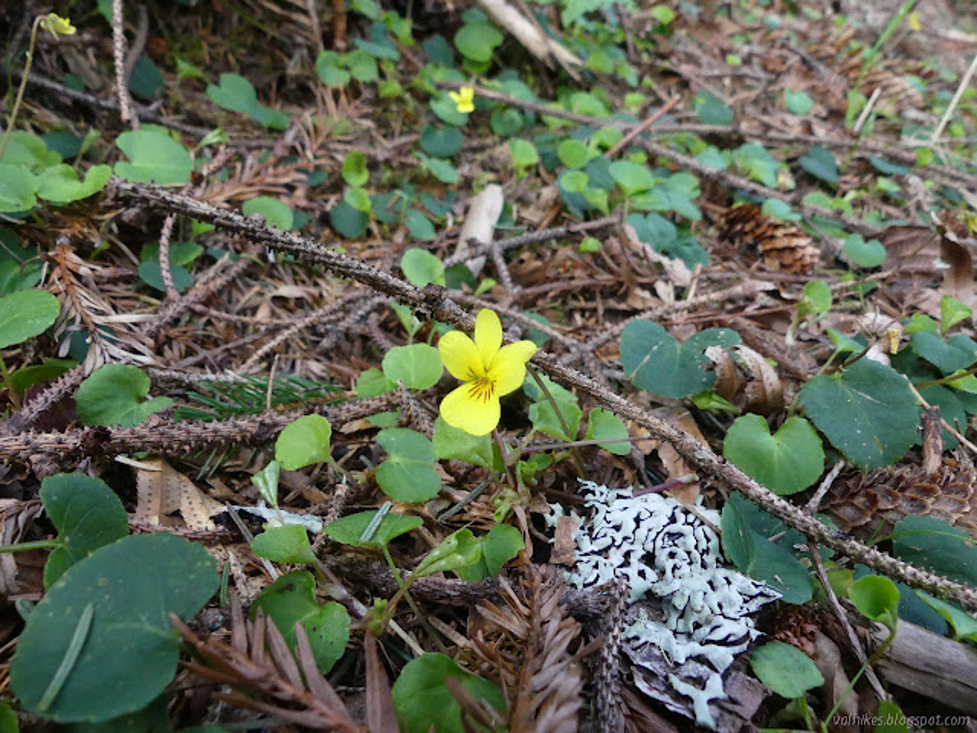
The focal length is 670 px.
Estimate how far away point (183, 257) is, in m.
0.169
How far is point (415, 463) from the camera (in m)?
0.125
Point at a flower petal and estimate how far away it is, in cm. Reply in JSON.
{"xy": [470, 411], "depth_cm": 11.1}
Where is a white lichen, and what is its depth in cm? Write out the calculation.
Pixel: (675, 582)
Endpoints: (590, 481), (724, 698)
Size in pixels = sqrt((724 - 590)^2 + (698 - 481)^2) = 255 px
Physical size: about 4.4 cm
Distance = focal length * physical size / size in pixels = 670 * 4.4 / 255 = 11.6 cm
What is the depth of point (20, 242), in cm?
15.6
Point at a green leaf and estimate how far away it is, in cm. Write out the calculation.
Pixel: (113, 628)
Endpoints: (31, 710), (196, 544)
Size in pixels = sqrt((196 - 31)^2 + (710 - 544)^2) = 234 px
Physical size: about 3.1 cm
Distance = focal length * physical size / size in pixels = 670 * 3.1 / 234 = 8.9 cm
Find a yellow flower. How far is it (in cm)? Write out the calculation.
Pixel: (481, 373)
Endpoints: (467, 432), (493, 312)
Size in pixels = sqrt((493 - 467)^2 + (432 - 312)^2) = 123 px
Physical size: about 2.1 cm
Distance = focal length * physical size / size in pixels = 670 * 2.1 / 123 = 11.4 cm
